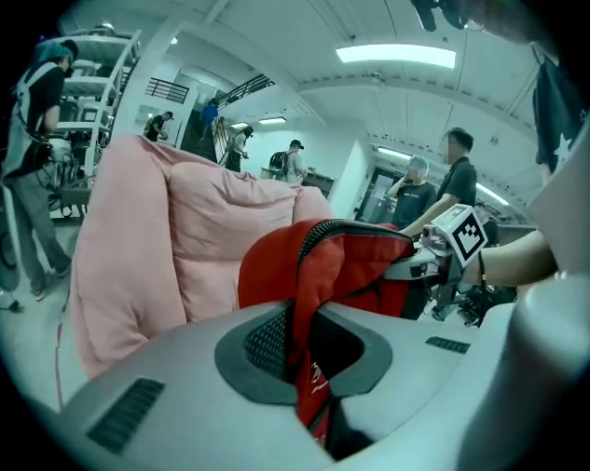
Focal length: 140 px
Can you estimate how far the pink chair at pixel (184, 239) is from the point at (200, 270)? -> 0.07 m.
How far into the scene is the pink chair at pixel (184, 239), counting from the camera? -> 0.24 m.
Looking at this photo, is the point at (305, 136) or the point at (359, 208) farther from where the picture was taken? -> The point at (359, 208).
